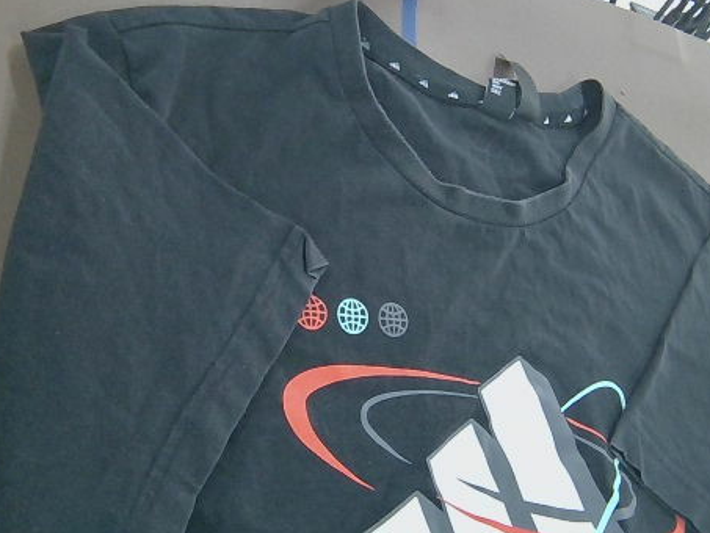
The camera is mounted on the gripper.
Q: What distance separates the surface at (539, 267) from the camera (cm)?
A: Roughly 42.8 cm.
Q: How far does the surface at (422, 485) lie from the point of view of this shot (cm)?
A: I'd say 35.0 cm.
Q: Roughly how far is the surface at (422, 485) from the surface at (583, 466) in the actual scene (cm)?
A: 10.7 cm
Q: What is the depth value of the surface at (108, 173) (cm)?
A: About 31.0 cm from the camera.
